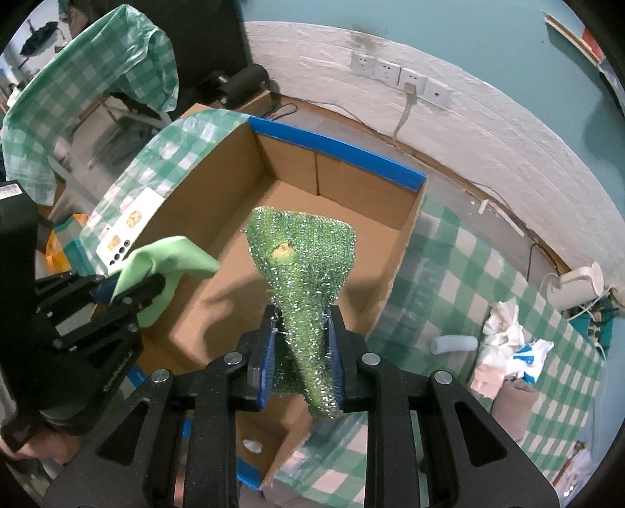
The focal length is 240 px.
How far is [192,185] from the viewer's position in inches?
9.71

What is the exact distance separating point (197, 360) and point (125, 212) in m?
0.302

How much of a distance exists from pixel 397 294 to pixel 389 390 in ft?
0.731

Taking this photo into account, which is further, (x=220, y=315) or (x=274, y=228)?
(x=220, y=315)

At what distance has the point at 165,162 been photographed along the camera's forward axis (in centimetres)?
39.8

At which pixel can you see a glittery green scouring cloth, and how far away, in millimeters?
(305, 266), 123 millimeters

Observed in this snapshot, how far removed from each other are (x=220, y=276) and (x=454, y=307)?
11.89 inches

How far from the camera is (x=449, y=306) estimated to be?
251 millimetres

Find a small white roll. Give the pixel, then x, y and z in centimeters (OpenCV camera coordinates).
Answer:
[453, 344], at (17.9, 10.7, 22.9)

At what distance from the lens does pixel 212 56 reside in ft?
2.182

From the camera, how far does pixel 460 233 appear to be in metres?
0.274

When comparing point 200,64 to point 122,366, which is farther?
point 200,64

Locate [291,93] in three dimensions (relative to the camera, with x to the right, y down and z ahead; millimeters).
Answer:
(-49, -709, 906)

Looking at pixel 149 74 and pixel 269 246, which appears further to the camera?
pixel 149 74

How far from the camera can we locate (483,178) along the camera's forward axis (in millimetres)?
648

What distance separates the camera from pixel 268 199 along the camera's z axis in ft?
1.127

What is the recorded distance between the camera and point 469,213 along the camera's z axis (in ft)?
2.291

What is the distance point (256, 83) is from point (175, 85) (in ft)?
1.503

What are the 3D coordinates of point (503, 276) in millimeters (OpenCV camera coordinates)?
(284, 33, 252)
